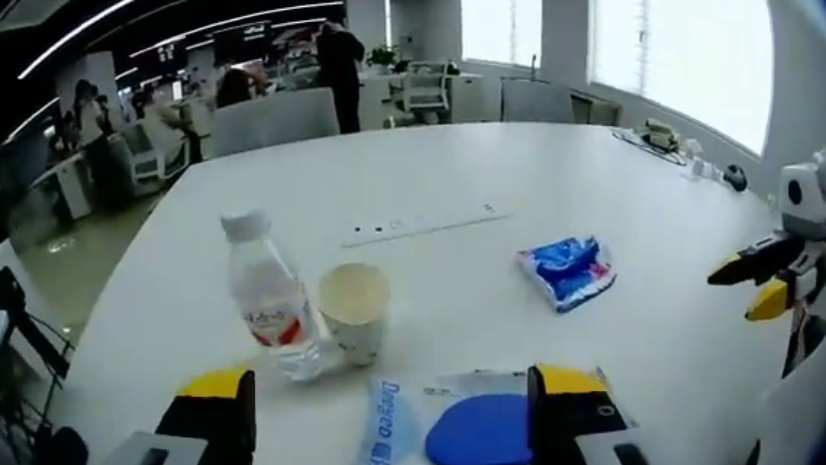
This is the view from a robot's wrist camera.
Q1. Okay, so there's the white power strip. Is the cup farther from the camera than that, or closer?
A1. closer

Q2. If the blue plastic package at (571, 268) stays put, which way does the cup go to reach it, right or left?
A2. right

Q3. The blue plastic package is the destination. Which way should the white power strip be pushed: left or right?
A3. right

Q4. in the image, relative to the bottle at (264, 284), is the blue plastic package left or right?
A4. right

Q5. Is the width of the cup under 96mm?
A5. yes

